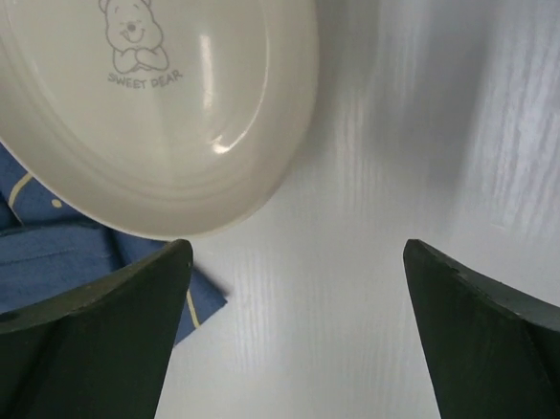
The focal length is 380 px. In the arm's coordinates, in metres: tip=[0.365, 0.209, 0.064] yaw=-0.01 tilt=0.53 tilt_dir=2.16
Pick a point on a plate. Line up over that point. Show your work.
Plate: at (158, 78)
Spot straight below the gripper: (324, 199)
Error right in the picture ≈ -0.084 m
Error up in the picture ≈ 0.054 m
Picture right, in the arm's axes = (cos(yaw), sin(yaw)) = (cos(-0.01), sin(-0.01)) = (1.000, -0.010)
Picture up, in the arm's axes = (-sin(yaw), cos(yaw)) = (0.010, 1.000)
Move = error right × picture right + error up × picture up = -0.084 × (1.000, -0.010) + 0.054 × (0.010, 1.000) = (-0.083, 0.055) m
Goal = tip + move = (0.365, 0.209) + (-0.083, 0.055) = (0.282, 0.264) m
Distance to move = √((-0.083)² + 0.055²) = 0.100 m
Lined up before the move (within 0.02 m)? 0.100 ≥ 0.02, so no
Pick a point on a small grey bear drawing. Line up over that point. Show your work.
Small grey bear drawing: at (135, 35)
Spot straight below the gripper: (324, 199)
Error right in the picture ≈ -0.092 m
Error up in the picture ≈ 0.073 m
Picture right, in the arm's axes = (cos(yaw), sin(yaw)) = (cos(-0.01), sin(-0.01)) = (1.000, -0.010)
Picture up, in the arm's axes = (-sin(yaw), cos(yaw)) = (0.010, 1.000)
Move = error right × picture right + error up × picture up = -0.092 × (1.000, -0.010) + 0.073 × (0.010, 1.000) = (-0.091, 0.074) m
Goal = tip + move = (0.365, 0.209) + (-0.091, 0.074) = (0.274, 0.283) m
Distance to move = √((-0.091)² + 0.074²) = 0.117 m
Lined up before the move (within 0.02 m)? 0.117 ≥ 0.02, so no
